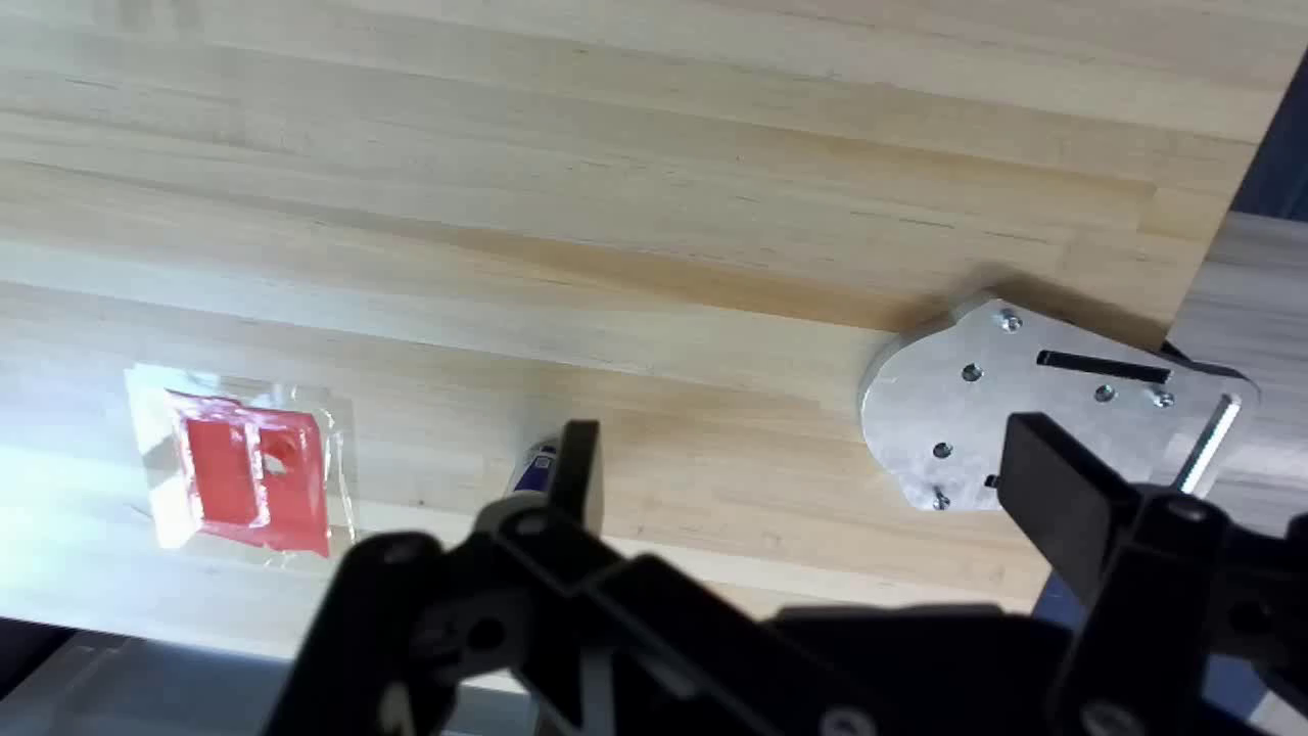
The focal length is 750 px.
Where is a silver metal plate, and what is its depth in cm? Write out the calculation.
Location: (955, 374)
Edges: (860, 405), (1258, 394)
Size in the image = √((1258 − 860)² + (405 − 394)²) = 398 px
Real size ≈ 28.6 cm
Depth = focal length × real size ÷ size in the image = 750 × 28.6 ÷ 398 = 53.9 cm
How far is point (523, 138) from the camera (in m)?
0.52
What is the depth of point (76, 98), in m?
0.53
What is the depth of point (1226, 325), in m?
1.36
